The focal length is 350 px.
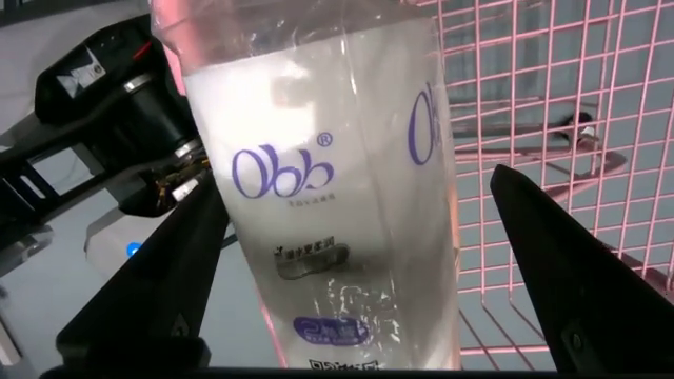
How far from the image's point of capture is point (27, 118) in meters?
0.635

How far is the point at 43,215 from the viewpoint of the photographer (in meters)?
0.452

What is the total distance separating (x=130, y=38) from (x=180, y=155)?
0.696 ft

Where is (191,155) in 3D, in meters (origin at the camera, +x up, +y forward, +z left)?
(0.074, 0.708, 0.288)

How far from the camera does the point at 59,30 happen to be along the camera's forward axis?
56.9 centimetres

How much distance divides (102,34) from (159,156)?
0.217m

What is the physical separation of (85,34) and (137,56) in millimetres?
85

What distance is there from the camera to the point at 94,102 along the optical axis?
0.599 m

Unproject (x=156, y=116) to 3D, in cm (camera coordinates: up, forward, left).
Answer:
(13.5, 62.2, 31.5)

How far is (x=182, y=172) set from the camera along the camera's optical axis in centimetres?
76.4

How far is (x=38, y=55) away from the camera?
1.931 ft

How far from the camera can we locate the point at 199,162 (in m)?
0.750

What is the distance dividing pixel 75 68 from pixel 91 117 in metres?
0.137

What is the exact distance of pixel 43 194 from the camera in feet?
1.522

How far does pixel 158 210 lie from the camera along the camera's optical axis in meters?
0.718

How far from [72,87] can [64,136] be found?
0.187m

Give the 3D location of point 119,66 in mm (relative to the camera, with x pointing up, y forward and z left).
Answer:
(216, 599, 367)
